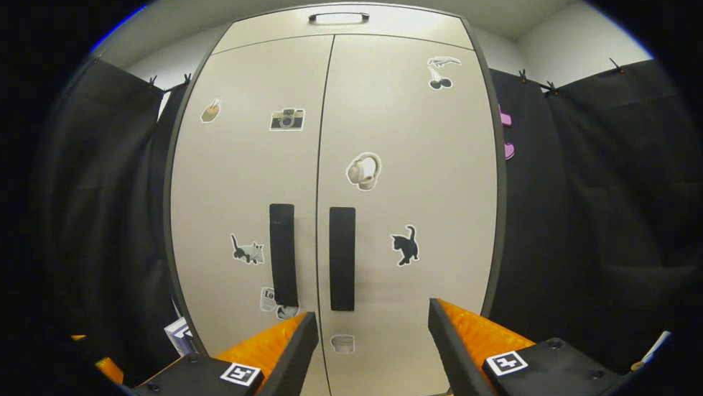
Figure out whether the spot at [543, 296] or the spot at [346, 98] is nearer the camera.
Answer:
The spot at [346, 98].
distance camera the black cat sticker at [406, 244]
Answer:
11.8 inches.
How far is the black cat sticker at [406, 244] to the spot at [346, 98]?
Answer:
9.8 inches.
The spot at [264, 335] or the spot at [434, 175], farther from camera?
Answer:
The spot at [434, 175].
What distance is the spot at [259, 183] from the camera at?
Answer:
12.0 inches.
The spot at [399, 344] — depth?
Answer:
11.7 inches.
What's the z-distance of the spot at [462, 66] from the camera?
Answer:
12.0 inches.
